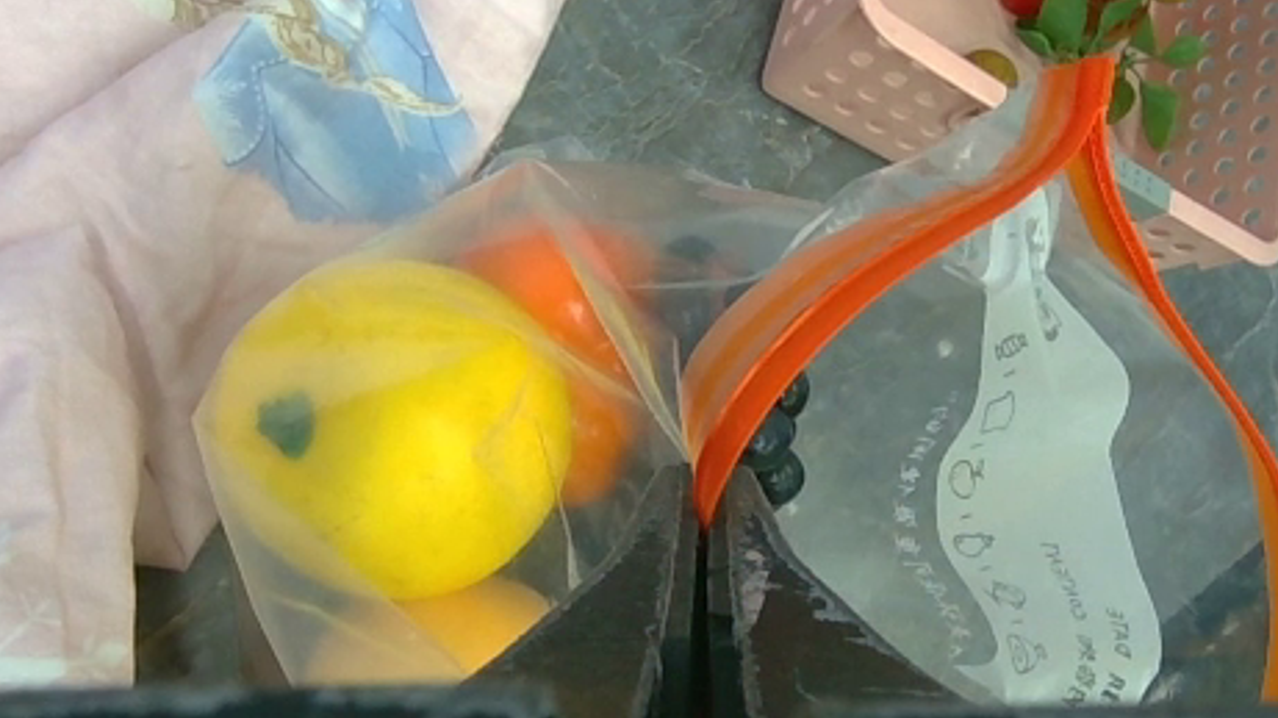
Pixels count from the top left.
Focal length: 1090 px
narrower than 12 centimeters, the yellow fruit near (x=386, y=422)? Yes.
Which of the yellow fruit near (x=386, y=422) and the pink cloth is at the greater distance from the camera? The pink cloth.
